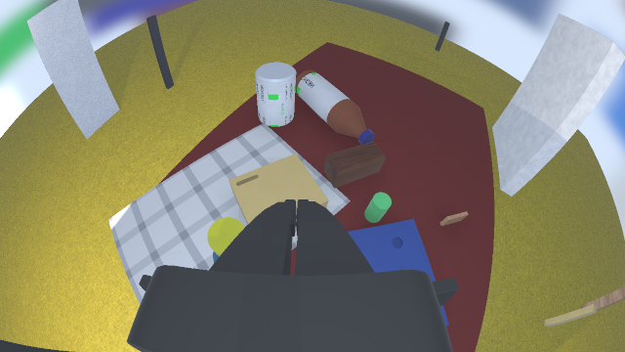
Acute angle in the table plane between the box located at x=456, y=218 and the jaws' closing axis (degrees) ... 9
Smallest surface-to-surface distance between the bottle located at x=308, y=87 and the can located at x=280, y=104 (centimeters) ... 2.6
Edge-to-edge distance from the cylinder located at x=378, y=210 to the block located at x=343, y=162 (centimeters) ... 5.3
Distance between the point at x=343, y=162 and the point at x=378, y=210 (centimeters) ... 9.2
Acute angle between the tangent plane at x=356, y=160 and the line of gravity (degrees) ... 88
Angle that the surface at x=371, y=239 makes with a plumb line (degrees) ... 90
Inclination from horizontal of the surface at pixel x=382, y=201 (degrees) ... 1
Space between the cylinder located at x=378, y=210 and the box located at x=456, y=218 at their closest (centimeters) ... 11.2
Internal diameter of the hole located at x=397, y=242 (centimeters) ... 1.8
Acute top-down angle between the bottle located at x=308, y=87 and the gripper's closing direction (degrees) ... 57
